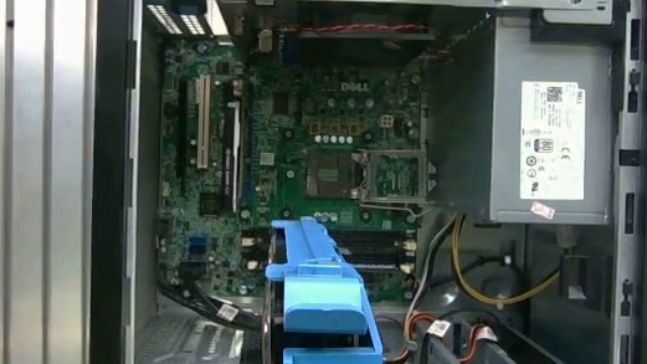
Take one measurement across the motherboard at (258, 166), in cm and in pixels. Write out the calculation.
Real size ≈ 24.5 cm
Endpoints: (161, 163), (427, 172)
Apparent size = √((427 - 161)² + (172 - 163)²) = 266 px
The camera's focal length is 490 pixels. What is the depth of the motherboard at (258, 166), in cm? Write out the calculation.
Depth = focal length × real size / apparent size = 490 × 24.5 / 266 = 45.1 cm
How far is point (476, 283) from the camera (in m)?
0.474
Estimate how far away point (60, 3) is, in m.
0.486
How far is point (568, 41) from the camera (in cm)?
32.2
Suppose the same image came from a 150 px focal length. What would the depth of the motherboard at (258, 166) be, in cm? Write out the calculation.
Depth = focal length × real size / apparent size = 150 × 24.5 / 266 = 13.8 cm
